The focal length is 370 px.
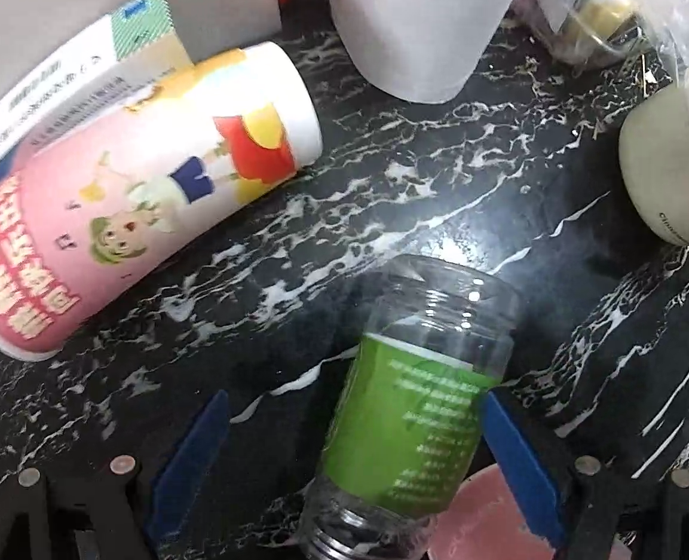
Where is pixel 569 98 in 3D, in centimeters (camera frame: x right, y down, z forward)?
(14.5, -11.9, 18.5)

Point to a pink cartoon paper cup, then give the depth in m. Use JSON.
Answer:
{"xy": [125, 201], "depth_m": 0.110}

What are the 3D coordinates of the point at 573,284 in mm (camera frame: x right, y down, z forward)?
(126, 2, 175)

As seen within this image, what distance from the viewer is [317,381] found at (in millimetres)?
169

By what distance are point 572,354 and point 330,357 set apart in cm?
13.2

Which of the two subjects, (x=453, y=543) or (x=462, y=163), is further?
(x=462, y=163)

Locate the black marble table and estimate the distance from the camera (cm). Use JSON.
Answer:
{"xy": [423, 189], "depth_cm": 17.7}

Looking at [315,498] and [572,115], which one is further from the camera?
[572,115]

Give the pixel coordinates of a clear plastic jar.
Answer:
[412,422]

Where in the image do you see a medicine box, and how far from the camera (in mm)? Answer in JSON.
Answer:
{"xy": [83, 75], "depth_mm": 106}

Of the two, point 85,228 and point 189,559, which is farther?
point 189,559

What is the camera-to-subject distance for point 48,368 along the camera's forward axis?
0.166 meters

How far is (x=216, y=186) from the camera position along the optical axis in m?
0.125

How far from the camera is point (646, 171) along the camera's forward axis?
14.7 cm

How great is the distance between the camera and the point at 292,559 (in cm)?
16.0

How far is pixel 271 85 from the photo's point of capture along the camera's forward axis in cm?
11.8

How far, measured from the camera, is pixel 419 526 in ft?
0.363

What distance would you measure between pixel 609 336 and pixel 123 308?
0.273 meters

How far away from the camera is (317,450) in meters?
0.167

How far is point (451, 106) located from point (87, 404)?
26.7 centimetres

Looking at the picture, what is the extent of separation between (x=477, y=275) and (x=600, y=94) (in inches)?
7.60
